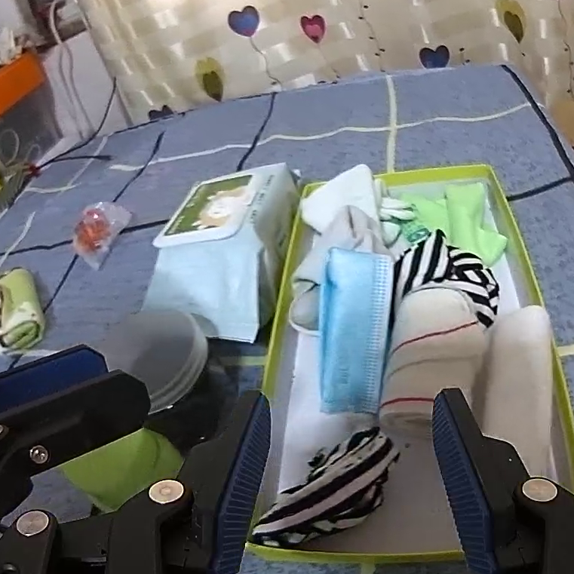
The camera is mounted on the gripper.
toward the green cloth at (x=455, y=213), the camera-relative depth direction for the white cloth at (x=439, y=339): farther
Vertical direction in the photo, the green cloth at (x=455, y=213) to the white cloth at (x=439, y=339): down.
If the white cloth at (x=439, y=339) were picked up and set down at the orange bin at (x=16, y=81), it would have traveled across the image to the left.
